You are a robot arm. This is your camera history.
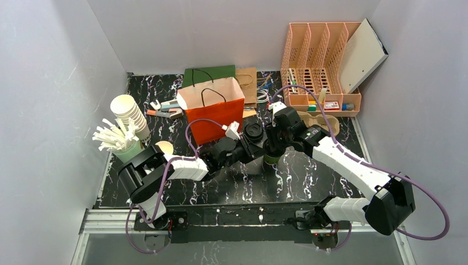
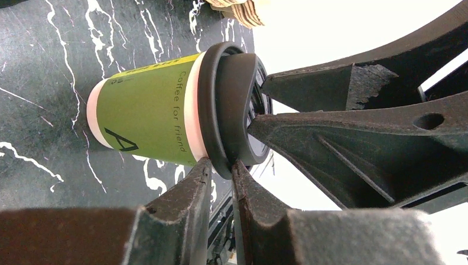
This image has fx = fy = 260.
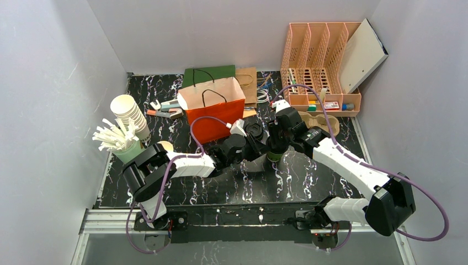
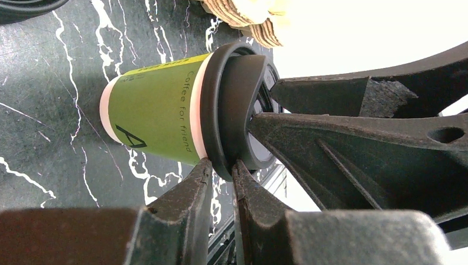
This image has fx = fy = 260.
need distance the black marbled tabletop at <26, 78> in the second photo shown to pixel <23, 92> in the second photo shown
9 millimeters
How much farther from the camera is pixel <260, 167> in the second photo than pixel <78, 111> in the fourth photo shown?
431 millimeters
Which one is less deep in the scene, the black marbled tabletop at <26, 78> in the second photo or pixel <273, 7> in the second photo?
the black marbled tabletop at <26, 78> in the second photo
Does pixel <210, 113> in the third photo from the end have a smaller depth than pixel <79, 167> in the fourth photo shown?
yes
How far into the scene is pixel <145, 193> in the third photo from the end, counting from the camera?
245 millimeters
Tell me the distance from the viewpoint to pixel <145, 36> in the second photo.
241 millimeters
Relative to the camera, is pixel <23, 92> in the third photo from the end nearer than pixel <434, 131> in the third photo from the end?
no
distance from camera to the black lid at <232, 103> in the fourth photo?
132 millimeters
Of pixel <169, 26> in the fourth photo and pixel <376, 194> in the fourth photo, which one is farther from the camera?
pixel <169, 26> in the fourth photo
